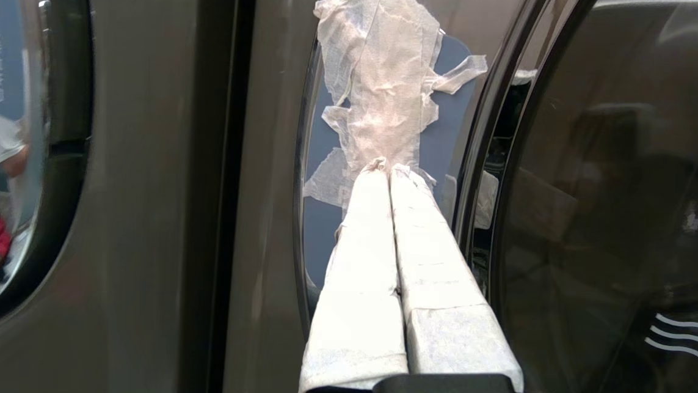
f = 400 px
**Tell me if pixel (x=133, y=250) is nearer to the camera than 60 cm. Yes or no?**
yes

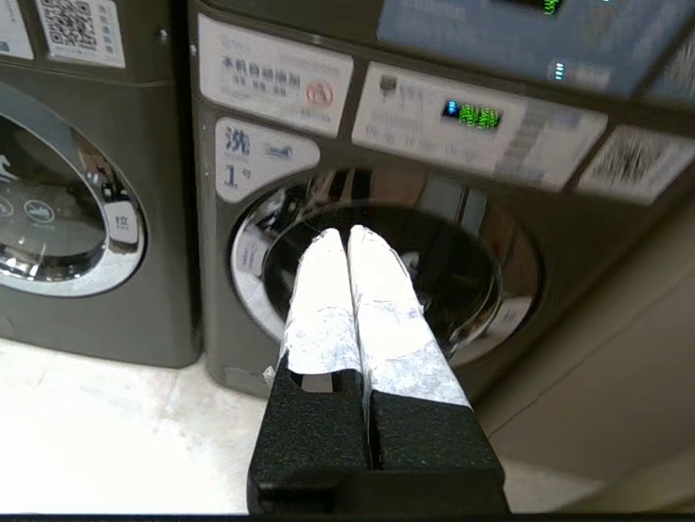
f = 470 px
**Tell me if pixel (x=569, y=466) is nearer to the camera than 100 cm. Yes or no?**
no

